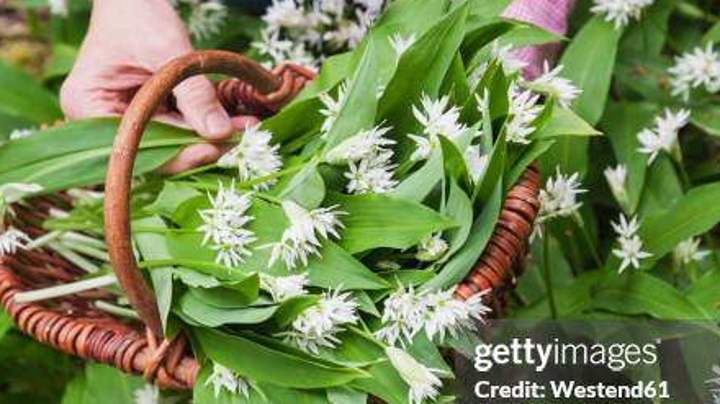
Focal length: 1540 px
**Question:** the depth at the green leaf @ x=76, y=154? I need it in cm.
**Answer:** About 100.1 cm

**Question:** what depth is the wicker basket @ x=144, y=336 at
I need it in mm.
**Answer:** About 951 mm

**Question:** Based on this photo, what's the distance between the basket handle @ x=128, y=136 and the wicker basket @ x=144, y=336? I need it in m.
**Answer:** About 0.144 m

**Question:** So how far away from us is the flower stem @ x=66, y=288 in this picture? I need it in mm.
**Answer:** About 981 mm

